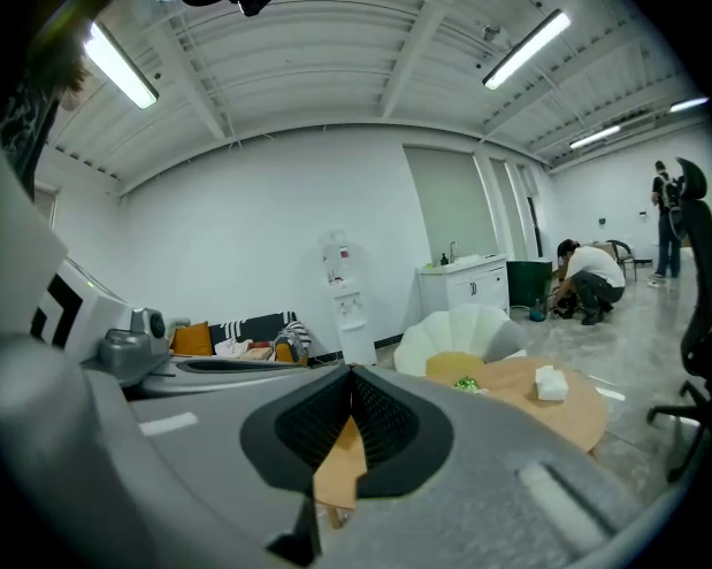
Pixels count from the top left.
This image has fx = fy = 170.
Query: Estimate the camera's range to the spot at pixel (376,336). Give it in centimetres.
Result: 187.3cm
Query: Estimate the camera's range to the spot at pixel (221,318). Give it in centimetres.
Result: 157.6cm
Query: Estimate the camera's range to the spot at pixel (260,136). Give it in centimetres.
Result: 152.4cm
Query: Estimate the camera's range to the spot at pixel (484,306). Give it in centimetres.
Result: 114.9cm
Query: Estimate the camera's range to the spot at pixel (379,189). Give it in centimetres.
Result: 179.7cm
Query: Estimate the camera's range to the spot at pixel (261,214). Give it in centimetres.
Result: 160.1cm
